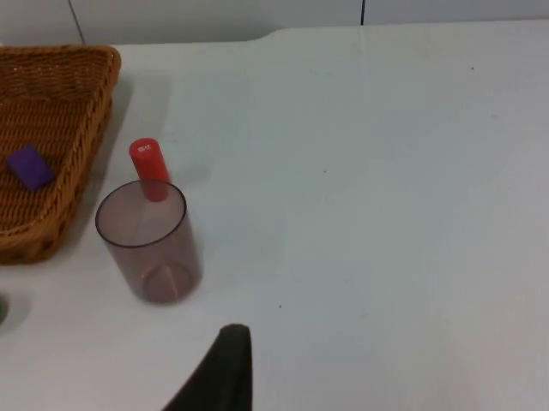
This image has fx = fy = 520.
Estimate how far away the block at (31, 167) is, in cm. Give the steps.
True span ≈ 3.0 cm
Edges: (18, 177), (43, 159)
Span in pixels = sqrt((43 - 18)^2 + (177 - 159)^2) = 31 px
Depth = focal length * true span / span in pixels = 520 * 3.0 / 31 = 50.3 cm
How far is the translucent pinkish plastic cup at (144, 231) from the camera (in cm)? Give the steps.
True span ≈ 10.6 cm
Edges: (134, 182), (159, 302)
Span in pixels = sqrt((159 - 134)^2 + (302 - 182)^2) = 123 px
Depth = focal length * true span / span in pixels = 520 * 10.6 / 123 = 44.8 cm
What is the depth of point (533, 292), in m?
0.447
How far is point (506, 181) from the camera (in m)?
0.532
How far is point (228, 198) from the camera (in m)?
0.539
